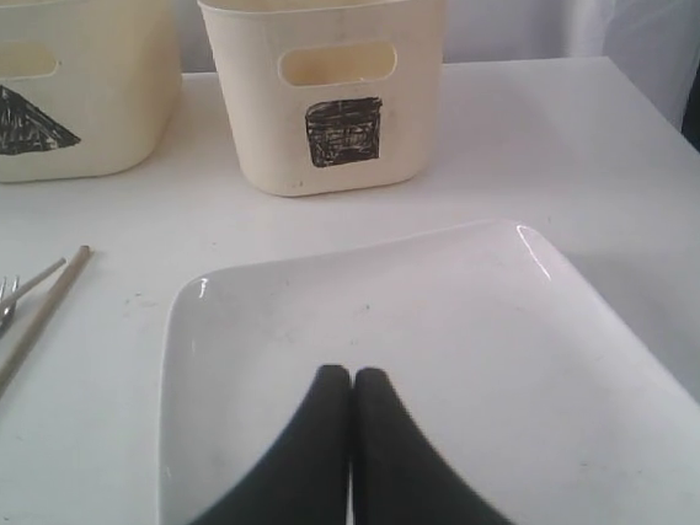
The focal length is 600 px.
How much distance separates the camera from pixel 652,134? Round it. around 54 cm
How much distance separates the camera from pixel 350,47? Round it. around 52 cm
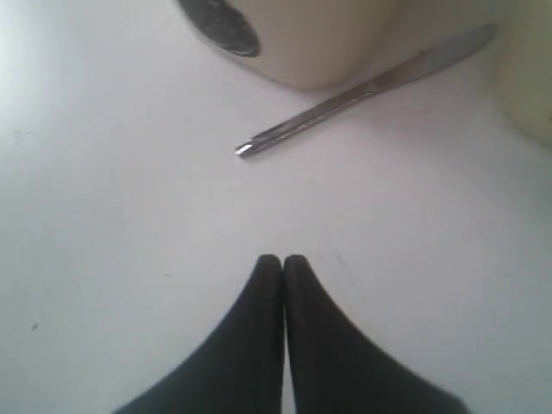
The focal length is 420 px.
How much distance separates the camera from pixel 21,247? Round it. around 31 cm
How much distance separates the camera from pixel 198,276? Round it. around 29 cm
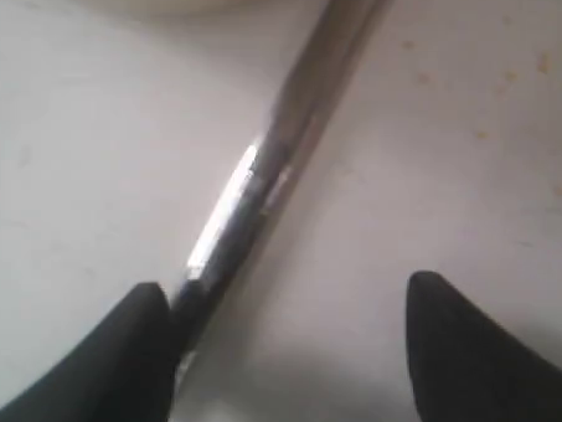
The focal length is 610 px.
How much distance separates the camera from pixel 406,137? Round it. around 15 cm
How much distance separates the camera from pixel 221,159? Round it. around 15 cm
